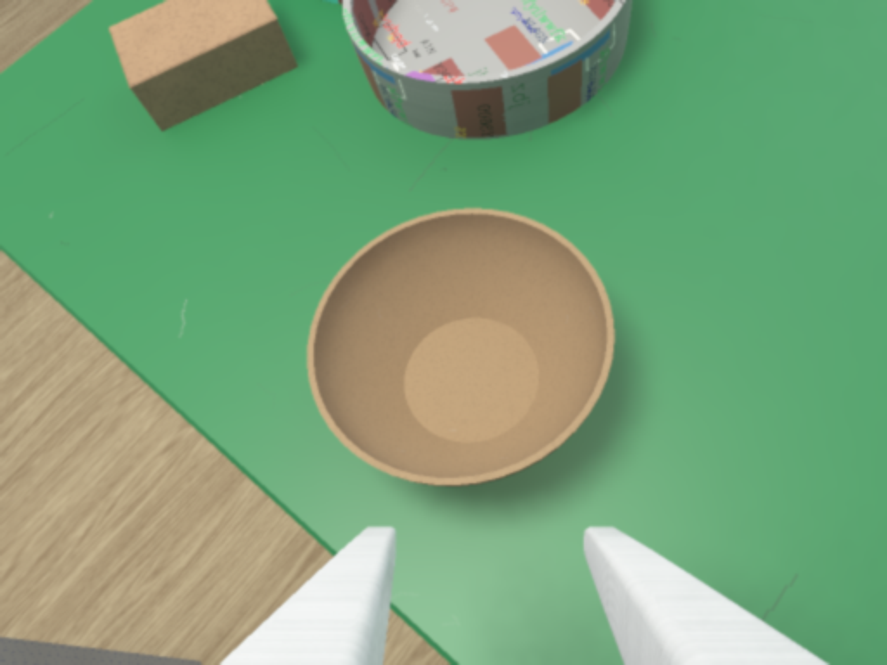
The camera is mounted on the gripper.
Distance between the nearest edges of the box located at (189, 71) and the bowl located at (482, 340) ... 15.2 centimeters
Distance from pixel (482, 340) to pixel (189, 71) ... 20.1 centimeters
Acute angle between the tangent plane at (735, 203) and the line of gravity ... 90 deg
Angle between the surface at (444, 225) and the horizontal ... 74 deg
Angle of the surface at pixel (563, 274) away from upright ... 26 deg
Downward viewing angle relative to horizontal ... 60 deg
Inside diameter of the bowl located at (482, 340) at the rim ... 9.6 centimeters
